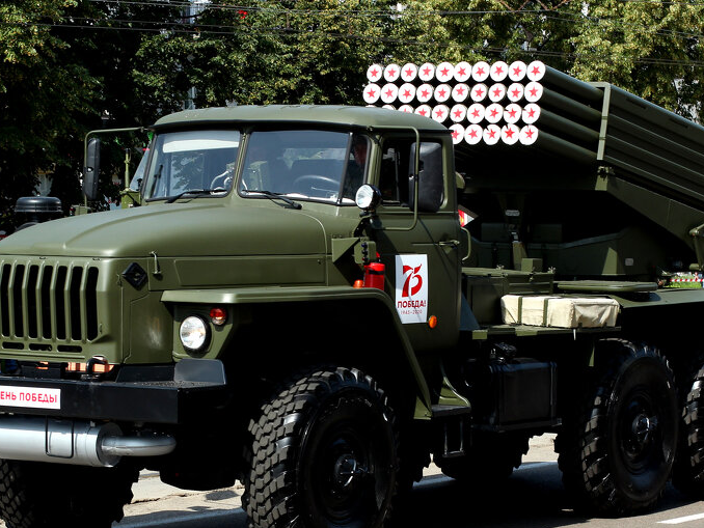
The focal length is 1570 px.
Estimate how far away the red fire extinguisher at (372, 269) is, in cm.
994.5
